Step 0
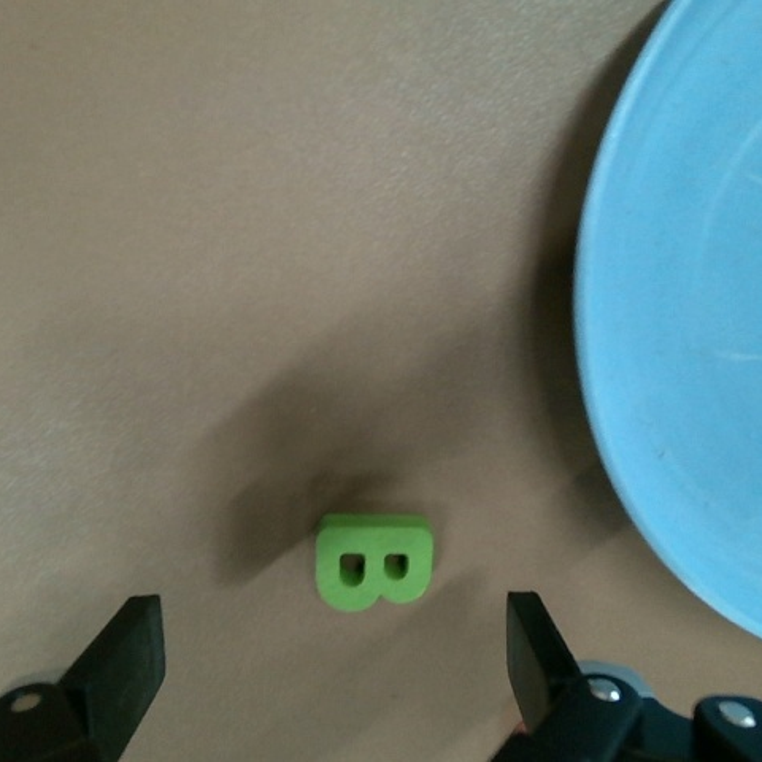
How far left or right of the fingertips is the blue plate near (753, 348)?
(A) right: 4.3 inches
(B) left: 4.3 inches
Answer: A
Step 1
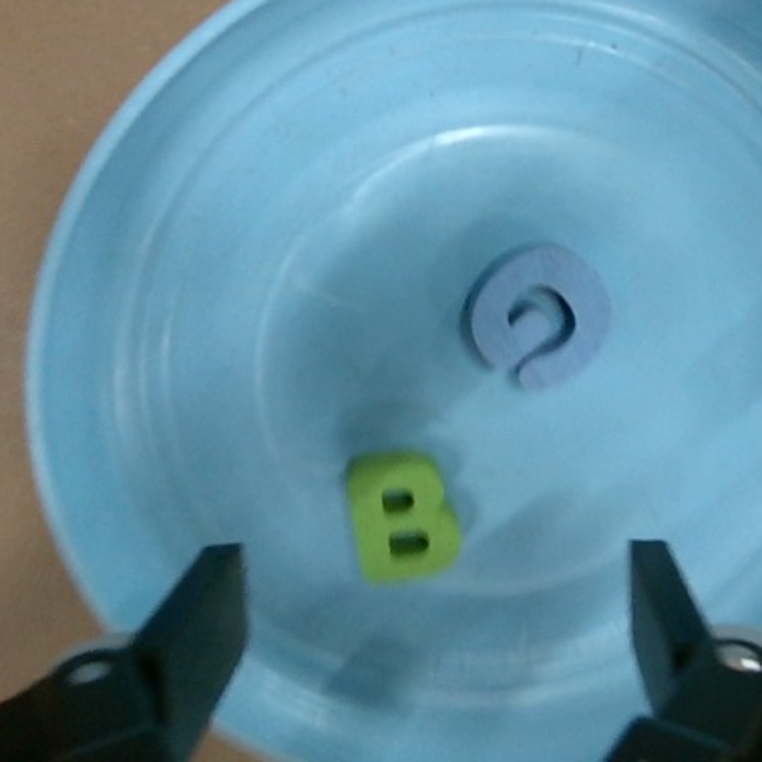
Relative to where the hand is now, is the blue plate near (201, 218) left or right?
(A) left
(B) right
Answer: A
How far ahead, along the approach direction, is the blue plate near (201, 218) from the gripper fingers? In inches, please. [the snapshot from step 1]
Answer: 0.4 inches
